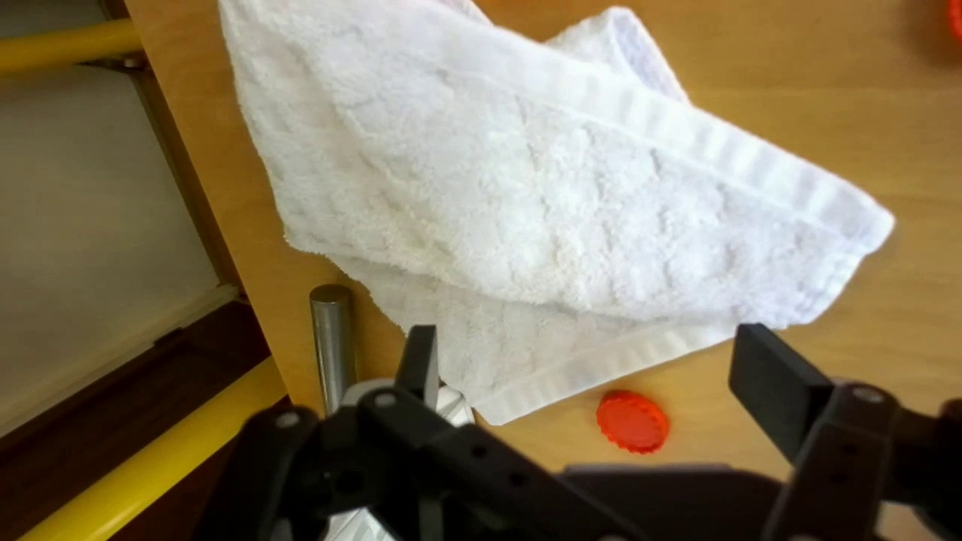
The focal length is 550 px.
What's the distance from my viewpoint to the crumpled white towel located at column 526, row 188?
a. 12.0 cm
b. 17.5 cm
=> b. 17.5 cm
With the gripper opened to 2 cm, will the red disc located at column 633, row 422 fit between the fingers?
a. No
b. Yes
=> a. No
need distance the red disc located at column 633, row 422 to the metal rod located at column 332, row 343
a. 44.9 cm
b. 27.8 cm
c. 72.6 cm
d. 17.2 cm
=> d. 17.2 cm
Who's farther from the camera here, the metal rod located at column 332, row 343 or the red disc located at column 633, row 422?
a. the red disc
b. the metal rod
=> b. the metal rod
